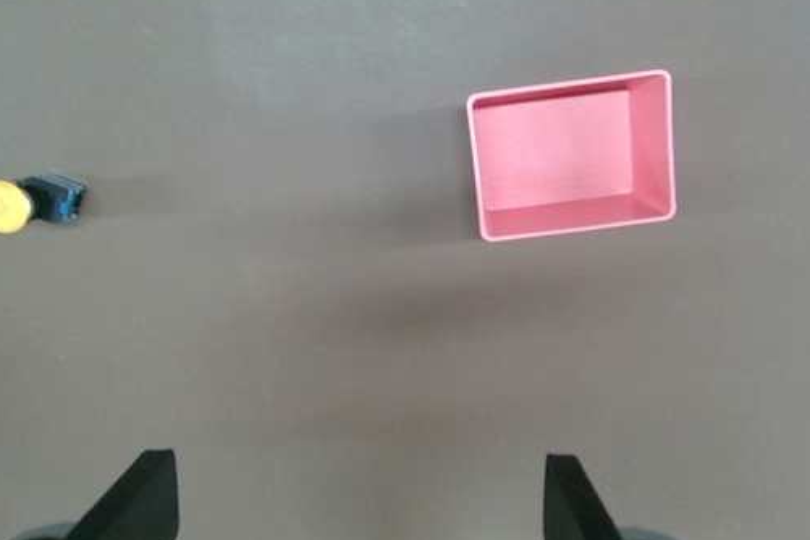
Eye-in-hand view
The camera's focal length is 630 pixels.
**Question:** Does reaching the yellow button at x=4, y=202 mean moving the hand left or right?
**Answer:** left

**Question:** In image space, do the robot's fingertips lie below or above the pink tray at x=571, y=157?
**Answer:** below

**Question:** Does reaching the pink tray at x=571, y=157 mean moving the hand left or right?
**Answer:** right

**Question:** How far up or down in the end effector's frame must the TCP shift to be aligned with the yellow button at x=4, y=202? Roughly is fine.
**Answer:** 0.05 m up

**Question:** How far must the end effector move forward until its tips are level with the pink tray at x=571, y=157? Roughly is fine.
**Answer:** 0.37 m

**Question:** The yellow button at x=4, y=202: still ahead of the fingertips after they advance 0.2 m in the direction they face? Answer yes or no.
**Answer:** yes

